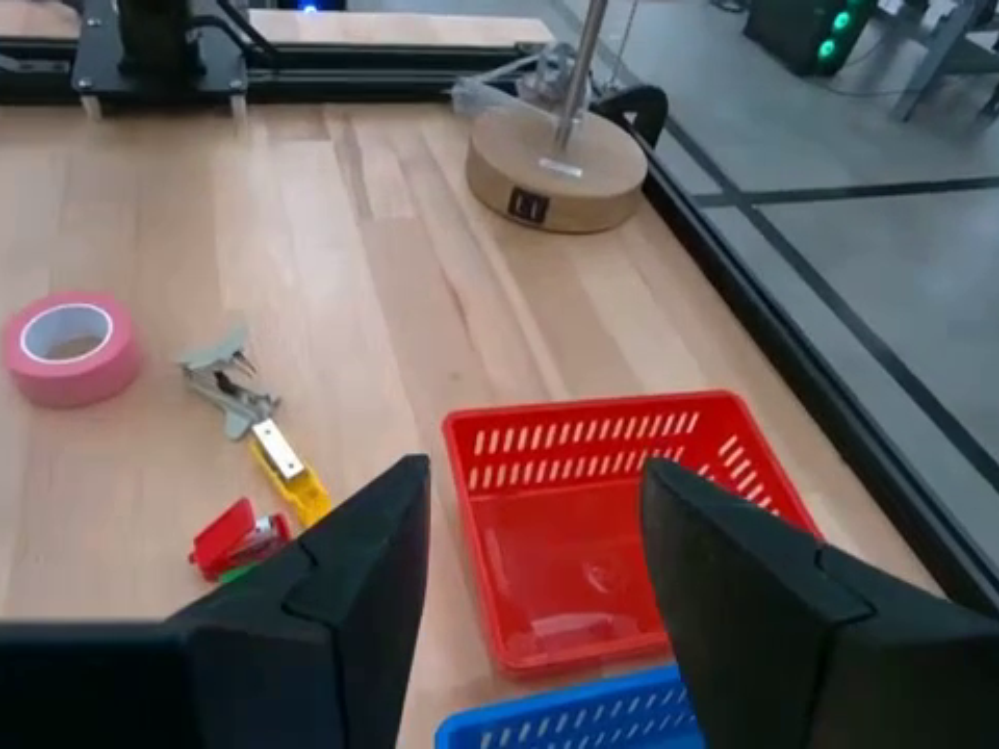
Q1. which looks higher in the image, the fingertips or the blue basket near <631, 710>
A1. the fingertips

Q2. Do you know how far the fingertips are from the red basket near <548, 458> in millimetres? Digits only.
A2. 229

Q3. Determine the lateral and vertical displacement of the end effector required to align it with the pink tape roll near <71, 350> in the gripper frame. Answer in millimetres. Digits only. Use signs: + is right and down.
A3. (-225, 58)

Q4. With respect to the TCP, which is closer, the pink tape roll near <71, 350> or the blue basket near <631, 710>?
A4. blue basket

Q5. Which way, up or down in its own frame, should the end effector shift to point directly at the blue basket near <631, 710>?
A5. down

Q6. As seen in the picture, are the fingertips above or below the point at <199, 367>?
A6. below

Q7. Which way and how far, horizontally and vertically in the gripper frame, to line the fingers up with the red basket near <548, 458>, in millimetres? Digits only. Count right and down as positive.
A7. (25, 102)

